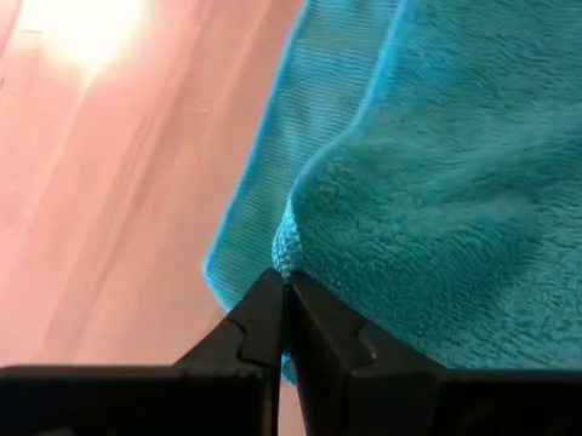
1. how far away is the point at (x=157, y=294) from the camera in this shot
Answer in inches.
7.5
2. Is it more than 3 inches from the camera to the point at (x=290, y=26)? (yes/no)
yes
3. distance from camera to the point at (x=100, y=240)? Answer in inches.
8.1
